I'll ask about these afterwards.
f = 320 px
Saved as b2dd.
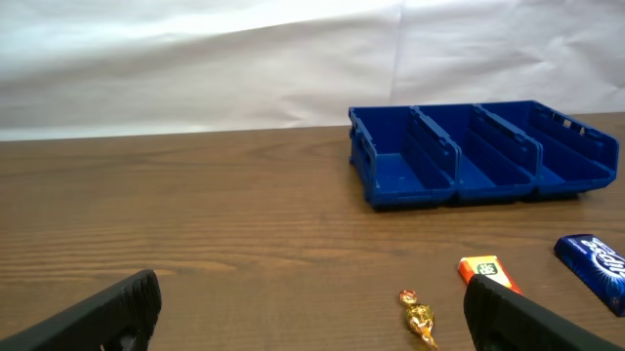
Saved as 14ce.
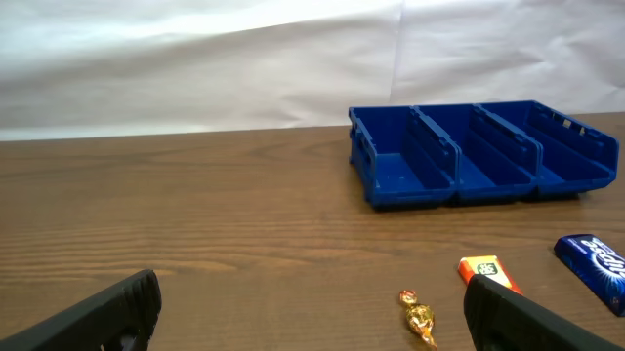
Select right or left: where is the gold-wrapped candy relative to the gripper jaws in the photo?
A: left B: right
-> B
